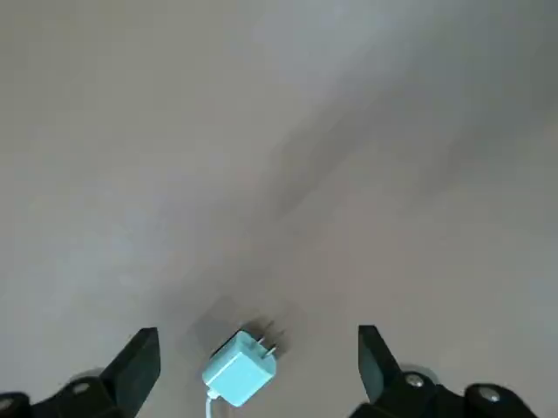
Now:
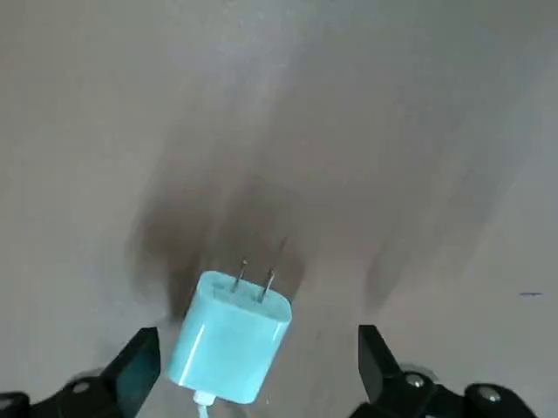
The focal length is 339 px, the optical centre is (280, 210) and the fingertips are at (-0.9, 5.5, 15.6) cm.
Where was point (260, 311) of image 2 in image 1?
[260, 364]
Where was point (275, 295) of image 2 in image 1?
[270, 356]
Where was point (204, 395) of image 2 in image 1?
[213, 393]
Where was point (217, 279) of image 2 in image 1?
[245, 339]
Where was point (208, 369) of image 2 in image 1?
[223, 381]
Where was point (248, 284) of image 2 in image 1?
[258, 345]
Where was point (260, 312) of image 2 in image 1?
[260, 365]
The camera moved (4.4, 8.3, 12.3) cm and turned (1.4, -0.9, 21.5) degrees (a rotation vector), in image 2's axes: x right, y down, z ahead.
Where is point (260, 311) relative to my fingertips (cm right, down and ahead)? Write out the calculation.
Match in image 1: (260, 364)
Lens distortion: small
With the camera's turn undone = (260, 364) rotated by (-1.4, 0.9, -21.5) degrees = (325, 370)
Disparity in x = 325 - 260 = 65 px
Pixels from centre = 325 - 280 = 45 px
Depth = (focal length × move right - pixels from centre × move ahead) / disparity = (339 × 4.4 - 45 × 12.3) / 65 = (1491.6 - 553.5) / 65 = 938.1 / 65 = 14.4 cm
Right of the camera = (x - centre x) × depth / focal length = (260 - 280) × 14.4 / 339 = -0.8 cm
Down from the camera = (y - centre y) × depth / focal length = (311 - 210) × 14.4 / 339 = 4.3 cm
Offset = (right, down, depth) - fingertips = (-0.8, 4.3, 14.4) - (-0.9, 5.5, 15.6) = (0.1, -1.2, -1.2) cm
Between the fingers? maybe
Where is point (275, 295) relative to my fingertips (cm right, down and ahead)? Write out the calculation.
Match in image 1: (270, 356)
Lens distortion: small
With the camera's turn undone = (270, 356) rotated by (-1.4, 0.9, -21.5) degrees = (332, 358)
Disparity in y = 358 - 295 = 63 px
Pixels from centre = 358 - 210 = 148 px
Depth = (focal length × move down - pixels from centre × move ahead) / disparity = (339 × 8.3 - 148 × 12.3) / 63 = (2813.7 - 1820.4) / 63 = 993.3 / 63 = 15.8 cm
Right of the camera = (x - centre x) × depth / focal length = (275 - 280) × 15.8 / 339 = -0.2 cm
Down from the camera = (y - centre y) × depth / focal length = (295 - 210) × 15.8 / 339 = 4.0 cm
Offset = (right, down, depth) - fingertips = (-0.2, 4.0, 15.8) - (-0.9, 5.5, 15.6) = (0.7, -1.5, 0.2) cm
Between the fingers? maybe
